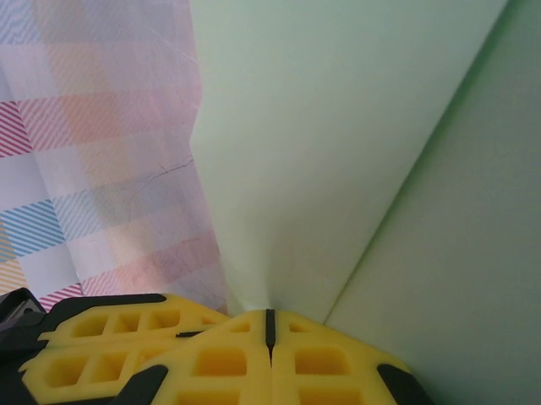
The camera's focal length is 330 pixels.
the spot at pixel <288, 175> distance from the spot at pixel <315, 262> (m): 0.020
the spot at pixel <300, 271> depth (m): 0.079
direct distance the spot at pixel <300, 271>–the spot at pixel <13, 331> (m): 0.099
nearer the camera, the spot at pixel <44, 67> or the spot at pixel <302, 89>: spot at pixel <302, 89>
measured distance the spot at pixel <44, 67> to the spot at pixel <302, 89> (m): 0.273
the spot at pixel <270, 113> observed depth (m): 0.071
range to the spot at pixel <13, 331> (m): 0.108
